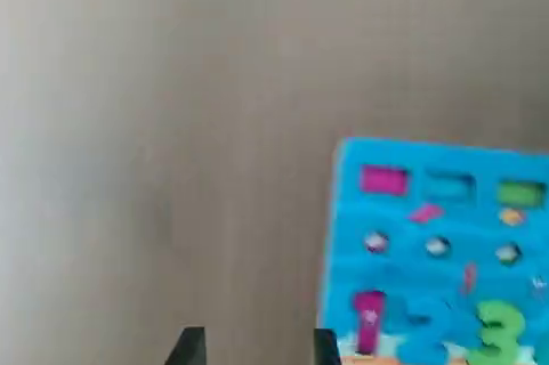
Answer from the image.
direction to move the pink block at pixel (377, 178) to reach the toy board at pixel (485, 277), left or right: right
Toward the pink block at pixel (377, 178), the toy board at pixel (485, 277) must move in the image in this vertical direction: up.
